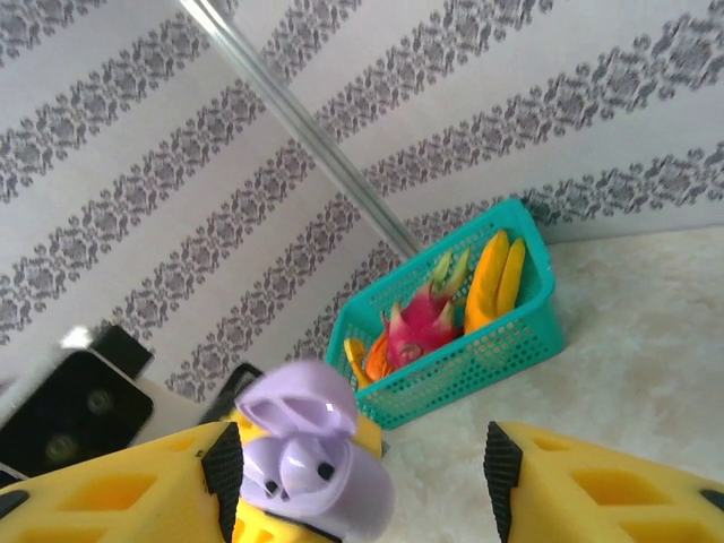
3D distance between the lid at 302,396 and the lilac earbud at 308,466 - 3 centimeters
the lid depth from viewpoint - 12 centimeters
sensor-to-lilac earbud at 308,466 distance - 13 centimeters
